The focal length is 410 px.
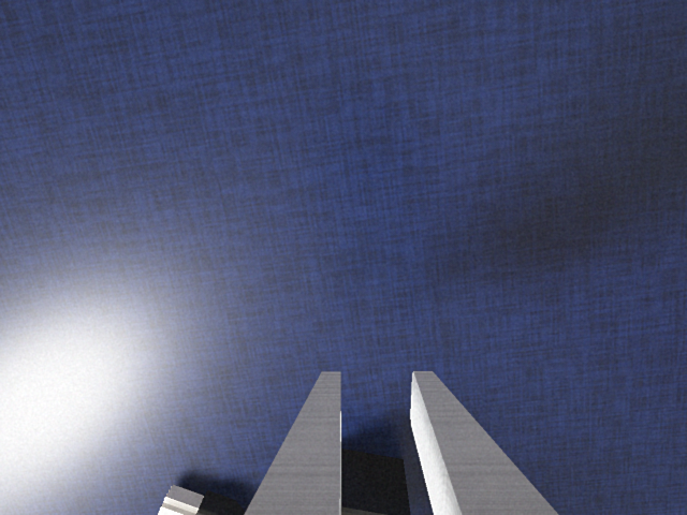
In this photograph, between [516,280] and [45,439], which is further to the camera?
[45,439]

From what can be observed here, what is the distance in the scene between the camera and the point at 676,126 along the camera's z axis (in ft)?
0.448

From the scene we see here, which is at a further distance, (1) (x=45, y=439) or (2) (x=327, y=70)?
(1) (x=45, y=439)

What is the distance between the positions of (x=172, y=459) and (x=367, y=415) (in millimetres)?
89

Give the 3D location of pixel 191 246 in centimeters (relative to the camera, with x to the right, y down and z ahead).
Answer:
(-5.7, -0.4, 15.4)

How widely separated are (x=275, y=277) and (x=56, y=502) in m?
0.153

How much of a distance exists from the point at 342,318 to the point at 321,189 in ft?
0.164

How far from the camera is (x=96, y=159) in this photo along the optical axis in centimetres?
14.7

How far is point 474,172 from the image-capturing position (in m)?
0.143

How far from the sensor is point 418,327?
16.0 centimetres

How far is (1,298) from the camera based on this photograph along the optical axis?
163mm

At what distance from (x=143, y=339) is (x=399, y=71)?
140 mm

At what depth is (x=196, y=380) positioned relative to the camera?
17.0cm

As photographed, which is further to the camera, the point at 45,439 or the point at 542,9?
the point at 45,439

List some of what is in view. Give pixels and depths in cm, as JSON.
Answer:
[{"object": "plug", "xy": [198, 503], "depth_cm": 17.8}, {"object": "block", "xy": [373, 484], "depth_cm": 15.9}]

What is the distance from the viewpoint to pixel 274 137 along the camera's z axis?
143 mm

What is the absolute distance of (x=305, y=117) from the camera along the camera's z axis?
0.141 meters

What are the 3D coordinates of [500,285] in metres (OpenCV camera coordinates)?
(0.059, 0.011, 0.154)
